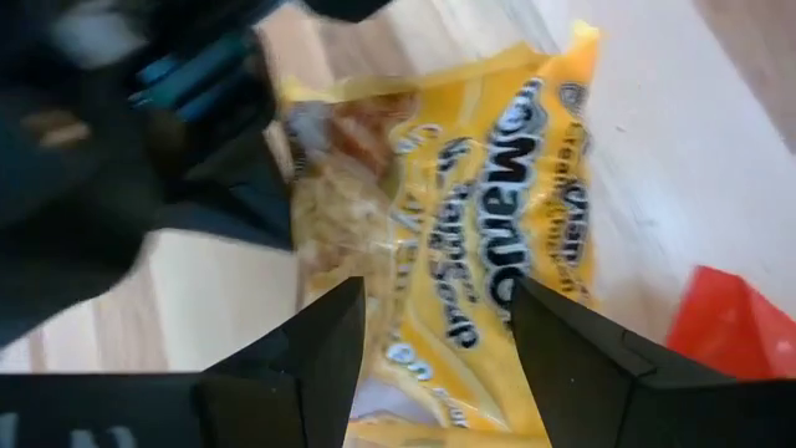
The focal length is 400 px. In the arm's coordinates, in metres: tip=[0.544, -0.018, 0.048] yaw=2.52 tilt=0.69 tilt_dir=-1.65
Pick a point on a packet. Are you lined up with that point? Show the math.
Packet: pixel (443, 162)
Spot straight below the gripper: (452, 295)
Error right in the image ≈ -0.001 m
Error up in the image ≈ 0.039 m
Image right, in the arm's axes = (cos(yaw), sin(yaw)) = (cos(2.52), sin(2.52)) = (-0.813, 0.582)
Image up, in the arm's axes = (-sin(yaw), cos(yaw)) = (-0.582, -0.813)
Move = error right × image right + error up × image up = -0.001 × (-0.813, 0.582) + 0.039 × (-0.582, -0.813) = (-0.022, -0.032) m
New position = tip + move = (0.544, -0.018) + (-0.022, -0.032) = (0.522, -0.050) m
Distance to move = √((-0.022)² + (-0.032)²) = 0.039 m
Lined up (within 0.02 m)? 0.039 ≥ 0.02, so no
